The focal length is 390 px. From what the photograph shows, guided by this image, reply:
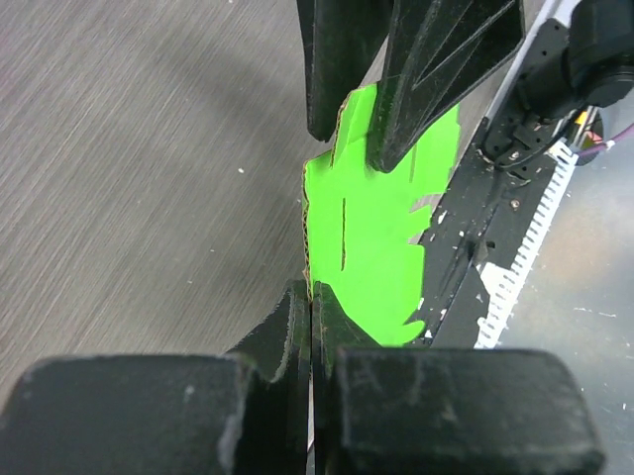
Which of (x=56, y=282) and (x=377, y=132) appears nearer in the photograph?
(x=377, y=132)

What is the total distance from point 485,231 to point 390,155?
30.4 cm

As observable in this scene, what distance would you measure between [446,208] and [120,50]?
355 mm

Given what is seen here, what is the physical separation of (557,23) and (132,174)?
0.512 meters

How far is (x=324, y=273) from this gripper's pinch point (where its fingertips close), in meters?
0.008

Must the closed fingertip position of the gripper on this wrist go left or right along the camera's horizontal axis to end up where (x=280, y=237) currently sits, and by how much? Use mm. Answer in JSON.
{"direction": "left", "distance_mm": 32}

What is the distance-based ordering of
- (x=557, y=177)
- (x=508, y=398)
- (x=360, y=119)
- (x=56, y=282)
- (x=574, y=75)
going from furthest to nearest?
(x=557, y=177)
(x=574, y=75)
(x=56, y=282)
(x=360, y=119)
(x=508, y=398)

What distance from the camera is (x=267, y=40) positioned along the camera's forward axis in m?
0.389

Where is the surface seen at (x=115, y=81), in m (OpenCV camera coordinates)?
(-0.185, -0.145, 0.353)

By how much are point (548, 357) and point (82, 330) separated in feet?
1.228

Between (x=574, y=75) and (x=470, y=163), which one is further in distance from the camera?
(x=470, y=163)

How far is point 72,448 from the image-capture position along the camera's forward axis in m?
0.029

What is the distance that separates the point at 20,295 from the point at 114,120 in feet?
0.558

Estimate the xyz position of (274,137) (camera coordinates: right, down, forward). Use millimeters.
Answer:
(-42, -101, 382)

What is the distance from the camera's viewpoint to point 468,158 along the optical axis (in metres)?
0.428

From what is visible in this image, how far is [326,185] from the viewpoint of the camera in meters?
0.141

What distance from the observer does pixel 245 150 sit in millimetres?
374

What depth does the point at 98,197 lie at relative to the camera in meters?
0.341

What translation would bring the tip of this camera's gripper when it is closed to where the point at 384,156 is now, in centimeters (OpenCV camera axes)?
(3.1, -5.2, 1.1)

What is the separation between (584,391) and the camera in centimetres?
43.4

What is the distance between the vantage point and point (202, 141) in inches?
14.40

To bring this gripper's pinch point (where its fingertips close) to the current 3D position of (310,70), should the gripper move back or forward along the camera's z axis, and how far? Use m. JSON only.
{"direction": "forward", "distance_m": 0.024}

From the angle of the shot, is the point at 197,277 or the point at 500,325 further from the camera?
the point at 500,325

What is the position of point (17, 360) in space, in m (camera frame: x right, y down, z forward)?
(-0.247, 0.100, 0.316)

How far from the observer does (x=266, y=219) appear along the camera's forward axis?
1.223 feet

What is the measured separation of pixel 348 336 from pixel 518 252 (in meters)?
0.405

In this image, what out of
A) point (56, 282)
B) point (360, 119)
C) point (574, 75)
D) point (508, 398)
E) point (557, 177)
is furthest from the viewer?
point (557, 177)
